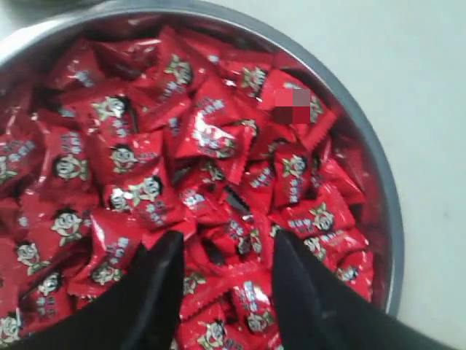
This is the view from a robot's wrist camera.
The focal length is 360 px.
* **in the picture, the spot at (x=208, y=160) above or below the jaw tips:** above
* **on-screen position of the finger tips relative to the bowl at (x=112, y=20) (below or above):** below
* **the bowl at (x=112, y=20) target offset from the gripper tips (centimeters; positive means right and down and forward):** [-5.5, -7.4, 8.4]
